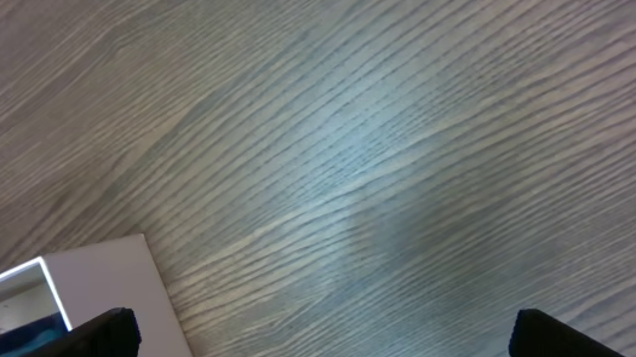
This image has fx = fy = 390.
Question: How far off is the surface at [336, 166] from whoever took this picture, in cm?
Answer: The camera is 31.6 cm from the surface at [336, 166].

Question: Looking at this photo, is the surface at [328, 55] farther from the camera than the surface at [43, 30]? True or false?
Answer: false

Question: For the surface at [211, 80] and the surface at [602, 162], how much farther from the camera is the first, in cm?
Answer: Roughly 5.7 cm farther from the camera.

